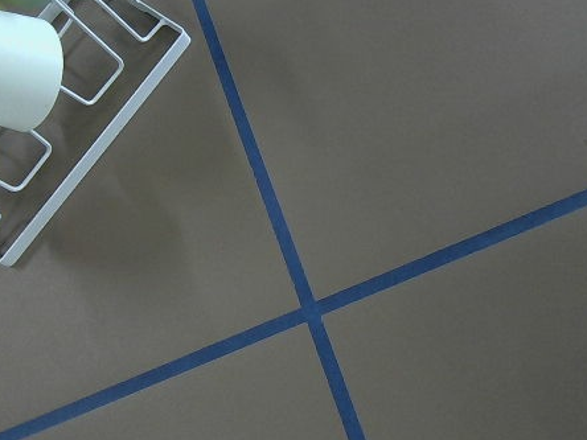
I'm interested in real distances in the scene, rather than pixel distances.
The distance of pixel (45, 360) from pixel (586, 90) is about 0.41 metres.
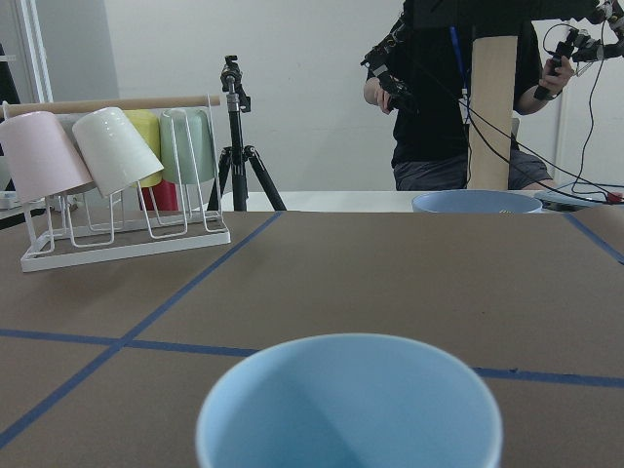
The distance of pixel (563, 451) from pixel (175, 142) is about 0.49 metres.
